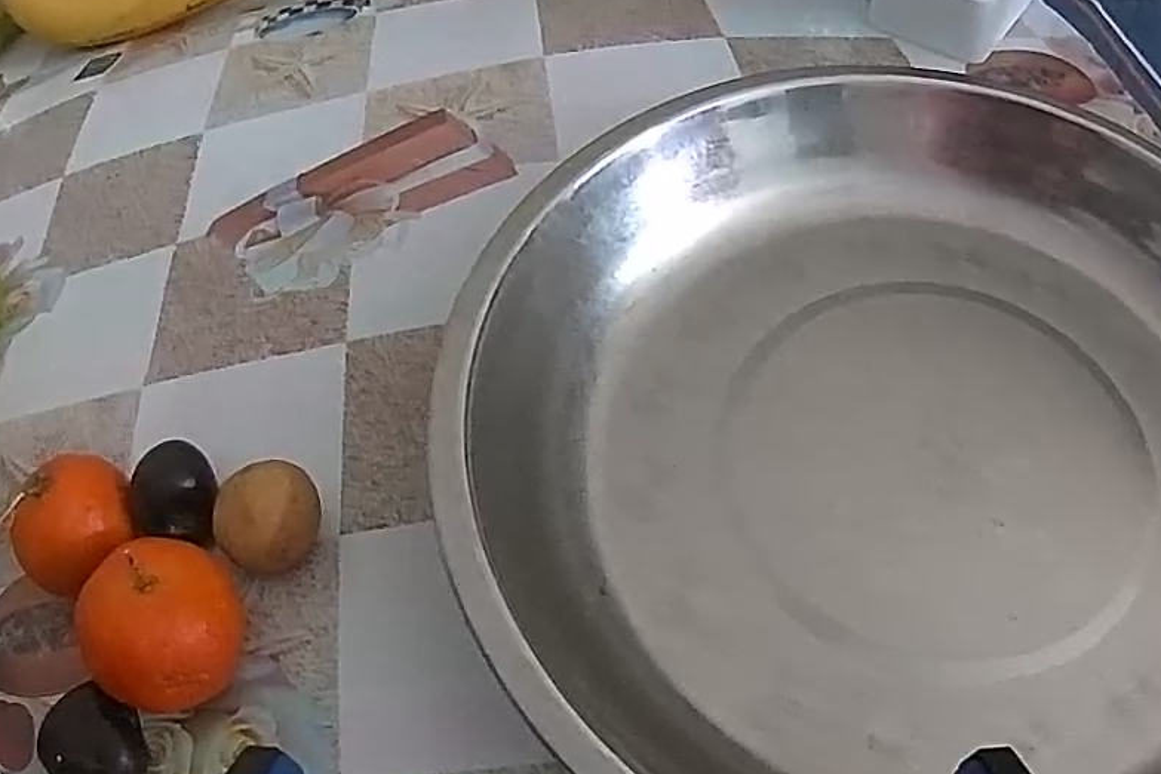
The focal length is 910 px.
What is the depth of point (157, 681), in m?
0.17
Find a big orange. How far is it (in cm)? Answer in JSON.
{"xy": [160, 622], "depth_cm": 17.1}
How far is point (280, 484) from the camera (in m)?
0.20
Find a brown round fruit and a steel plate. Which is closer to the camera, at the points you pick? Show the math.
Brown round fruit: pixel (267, 507), depth ~ 19.4 cm
Steel plate: pixel (877, 427), depth ~ 21.7 cm
Compare the depths: 19.4 < 21.7
Closer to the camera: brown round fruit
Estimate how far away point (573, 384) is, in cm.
22.0
